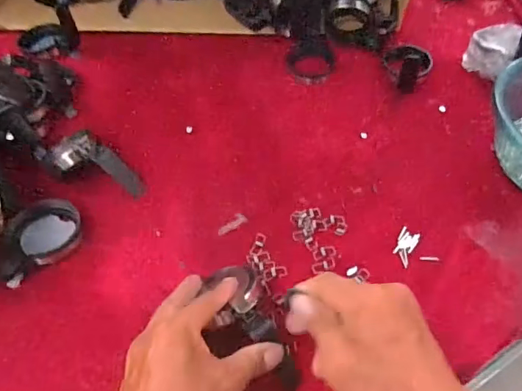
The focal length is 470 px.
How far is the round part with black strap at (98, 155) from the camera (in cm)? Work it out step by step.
Edges: (46, 155), (144, 185)
True span ≈ 11.5 cm
Apparent span = √((144 - 46)² + (185 - 155)²) = 102 px
Depth = focal length · true span / apparent span = 470 · 11.5 / 102 = 53.0 cm
